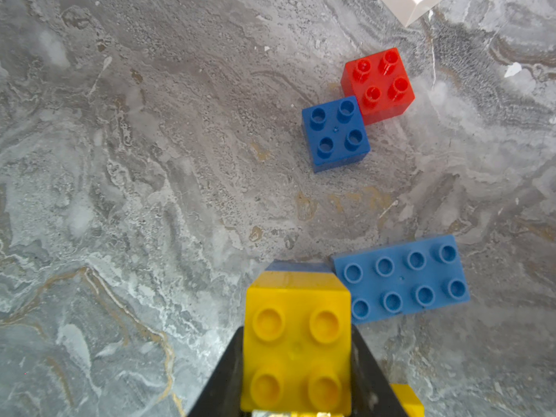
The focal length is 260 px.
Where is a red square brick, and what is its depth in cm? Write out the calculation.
Position in the image: (378, 84)
Opposite edges: (350, 96), (408, 77)
Apparent span = √((408 - 350)² + (96 - 77)²) = 61 px
Physical span ≈ 3.2 cm
Distance = focal length · physical span / apparent span = 260 · 3.2 / 61 = 13.6 cm
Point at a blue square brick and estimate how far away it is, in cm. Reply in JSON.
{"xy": [335, 133], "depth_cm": 14.7}
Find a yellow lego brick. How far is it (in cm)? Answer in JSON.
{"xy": [297, 342], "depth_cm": 7.5}
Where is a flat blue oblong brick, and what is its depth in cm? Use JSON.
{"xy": [403, 279], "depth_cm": 13.7}
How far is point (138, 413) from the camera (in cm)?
14.5
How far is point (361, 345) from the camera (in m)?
0.081
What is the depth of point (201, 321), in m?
0.151
